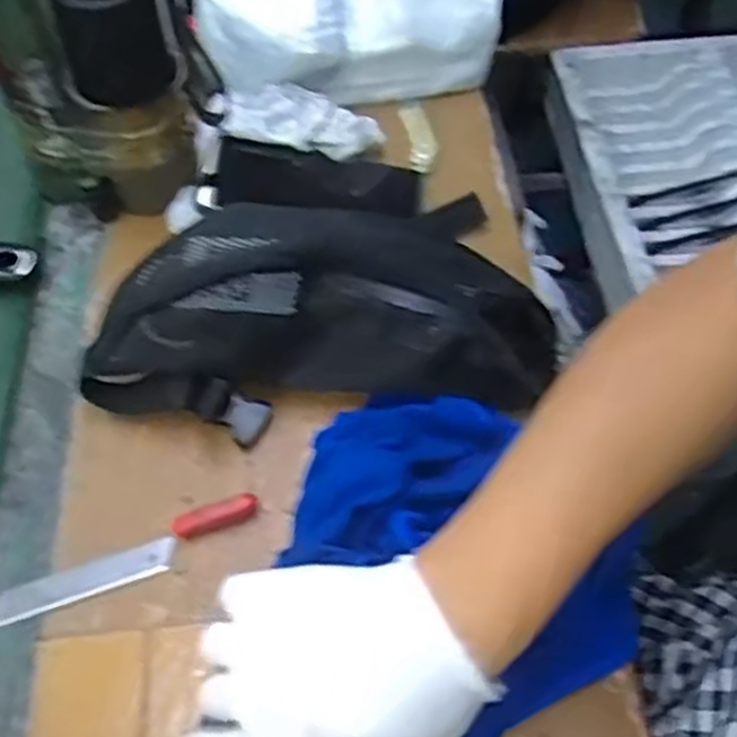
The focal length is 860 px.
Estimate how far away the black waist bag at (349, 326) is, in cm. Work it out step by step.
Edges: (82, 360), (558, 360)
True size ≈ 30.7 cm
Size in pixels = 558 - 82 = 476 px
Depth = focal length · true size / size in pixels = 860 · 30.7 / 476 = 55.5 cm
